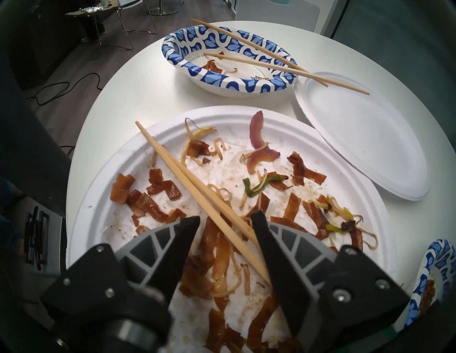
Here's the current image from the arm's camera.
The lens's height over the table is 0.14 m.
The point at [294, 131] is 0.02 m above the table.
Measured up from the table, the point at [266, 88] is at 0.04 m.
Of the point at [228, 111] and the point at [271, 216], the point at [228, 111] is higher.
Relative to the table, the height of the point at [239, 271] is 0.00 m.
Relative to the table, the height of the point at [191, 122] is 0.02 m.
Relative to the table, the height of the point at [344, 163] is 0.02 m.
